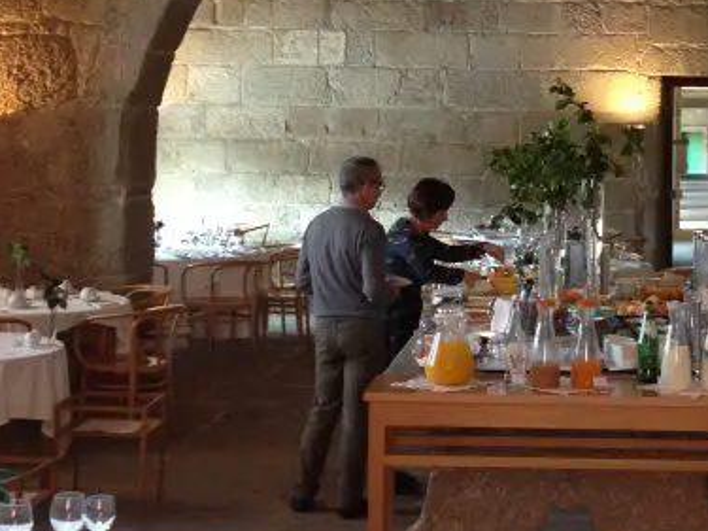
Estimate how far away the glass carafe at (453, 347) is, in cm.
446.1
